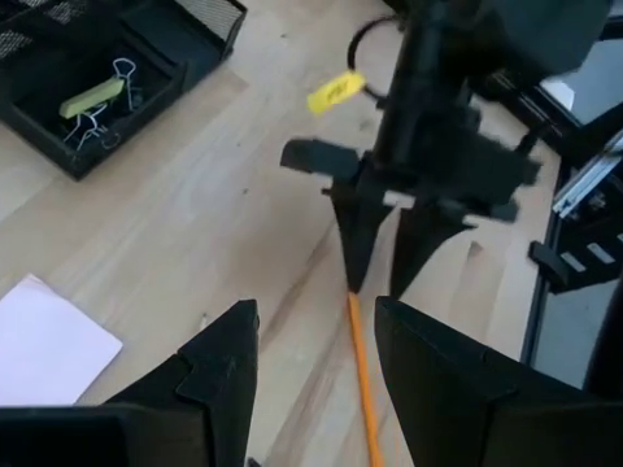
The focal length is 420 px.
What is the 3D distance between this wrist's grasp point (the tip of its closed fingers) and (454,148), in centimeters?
18.4

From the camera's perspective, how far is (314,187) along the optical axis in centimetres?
39.3

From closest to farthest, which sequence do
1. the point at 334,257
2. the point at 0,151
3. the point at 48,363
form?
the point at 48,363
the point at 0,151
the point at 334,257

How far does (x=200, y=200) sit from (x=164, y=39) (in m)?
0.162

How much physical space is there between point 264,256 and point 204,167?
89 mm

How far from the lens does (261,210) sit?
356mm

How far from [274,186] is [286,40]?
0.616ft

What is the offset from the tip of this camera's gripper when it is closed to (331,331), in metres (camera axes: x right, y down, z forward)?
(0.015, 0.059, 0.232)

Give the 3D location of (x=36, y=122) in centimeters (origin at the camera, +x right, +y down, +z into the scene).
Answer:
(-18.9, -7.6, 27.2)

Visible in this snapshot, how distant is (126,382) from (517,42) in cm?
29.2

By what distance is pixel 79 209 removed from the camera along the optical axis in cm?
28.4

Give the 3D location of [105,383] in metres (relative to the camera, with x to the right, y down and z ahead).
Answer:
(-0.129, 0.094, 0.251)

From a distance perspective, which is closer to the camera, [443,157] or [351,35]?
[443,157]

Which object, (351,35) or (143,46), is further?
(351,35)

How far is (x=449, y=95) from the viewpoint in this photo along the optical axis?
10.87 inches

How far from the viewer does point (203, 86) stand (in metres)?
0.378

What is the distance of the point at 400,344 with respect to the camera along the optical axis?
90 mm

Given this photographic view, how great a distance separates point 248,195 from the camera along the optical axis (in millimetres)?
356

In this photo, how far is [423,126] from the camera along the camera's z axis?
0.881ft

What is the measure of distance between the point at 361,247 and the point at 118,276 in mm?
170

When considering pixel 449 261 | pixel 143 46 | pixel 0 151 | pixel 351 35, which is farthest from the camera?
pixel 351 35

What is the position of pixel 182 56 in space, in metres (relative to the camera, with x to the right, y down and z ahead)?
(-0.118, -0.161, 0.374)

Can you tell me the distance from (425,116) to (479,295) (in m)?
0.238

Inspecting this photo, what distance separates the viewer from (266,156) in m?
0.381

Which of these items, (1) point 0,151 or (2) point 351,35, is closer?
(1) point 0,151

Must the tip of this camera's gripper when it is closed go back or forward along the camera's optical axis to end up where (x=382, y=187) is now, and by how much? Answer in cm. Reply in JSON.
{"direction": "forward", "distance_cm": 17.0}

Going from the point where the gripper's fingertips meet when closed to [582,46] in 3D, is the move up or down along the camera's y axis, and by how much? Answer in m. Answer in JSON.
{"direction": "up", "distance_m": 0.113}
